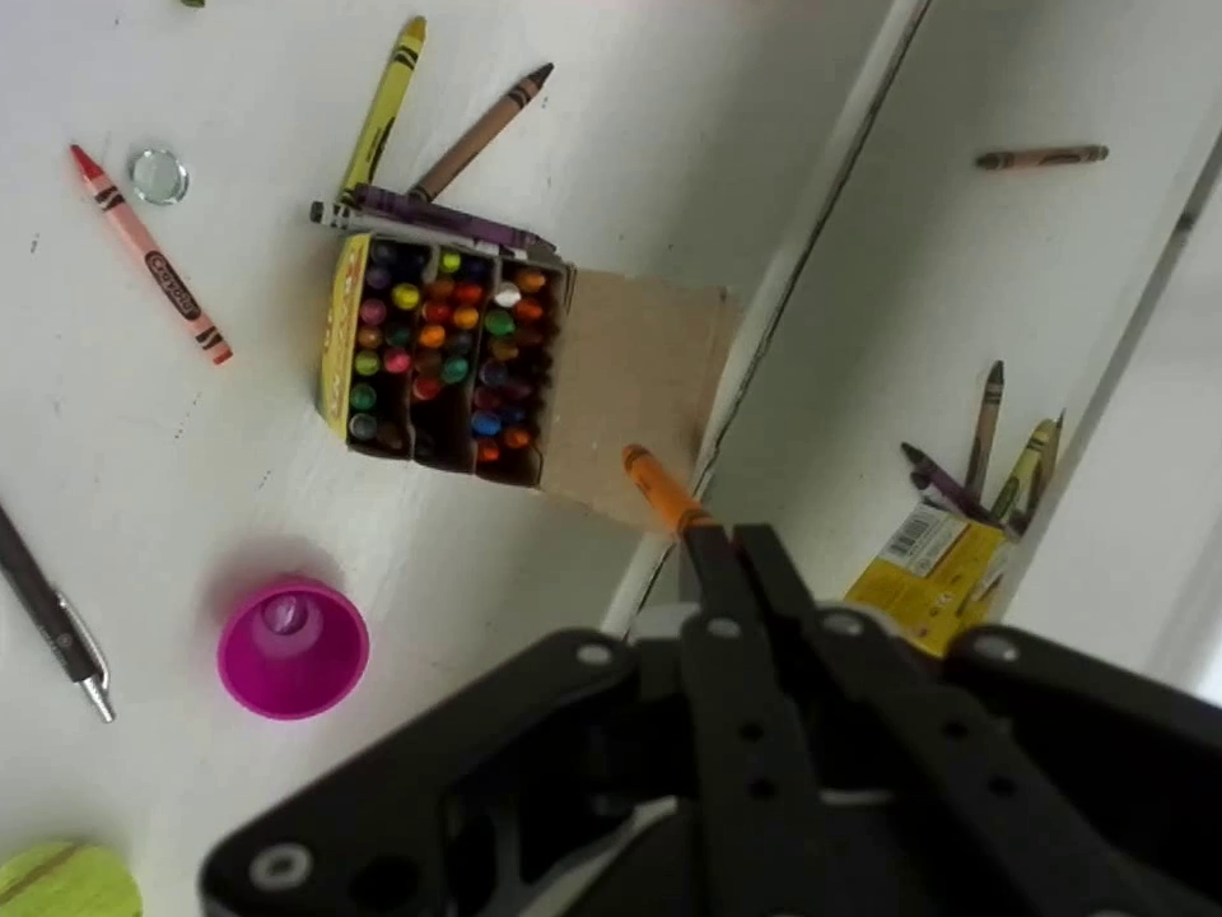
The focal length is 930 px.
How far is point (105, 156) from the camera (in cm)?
34.3
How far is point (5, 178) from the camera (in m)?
0.333
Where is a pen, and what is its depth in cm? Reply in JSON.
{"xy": [19, 573], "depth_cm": 35.8}
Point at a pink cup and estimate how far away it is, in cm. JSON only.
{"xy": [292, 648], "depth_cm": 40.7}
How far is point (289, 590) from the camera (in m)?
0.390
